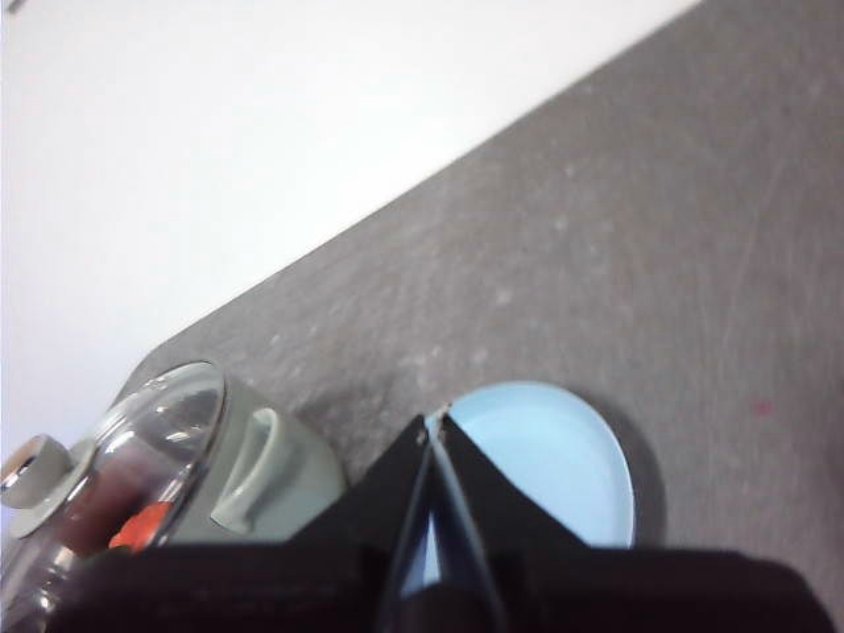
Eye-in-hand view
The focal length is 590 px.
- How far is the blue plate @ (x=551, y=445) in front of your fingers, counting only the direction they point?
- About 0.199 m, forward only.
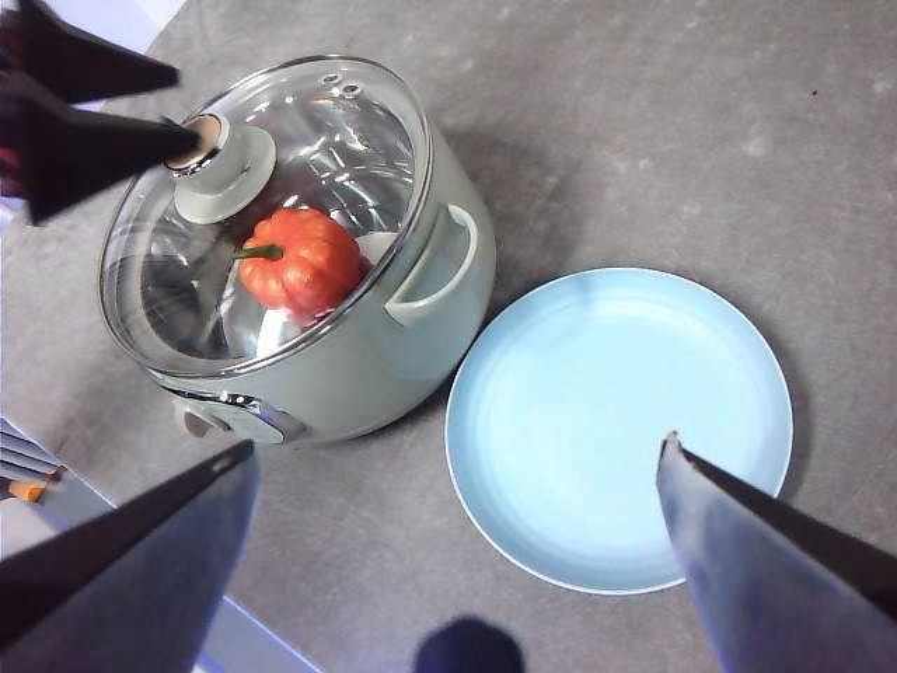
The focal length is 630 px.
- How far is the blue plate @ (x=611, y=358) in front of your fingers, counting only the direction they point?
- About 0.261 m, forward only.
